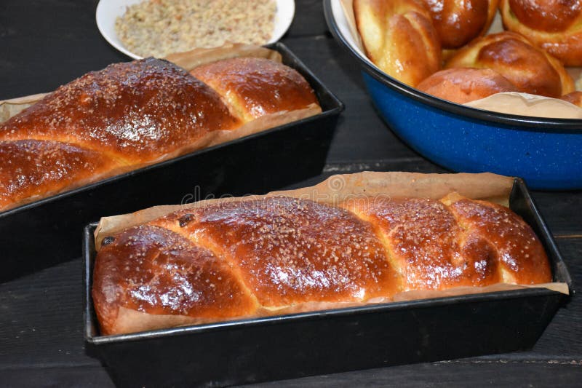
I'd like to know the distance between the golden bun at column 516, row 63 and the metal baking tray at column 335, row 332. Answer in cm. 27.2 cm
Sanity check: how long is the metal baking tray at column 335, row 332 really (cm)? 30.5 cm
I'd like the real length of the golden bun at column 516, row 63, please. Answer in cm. 9.2 cm
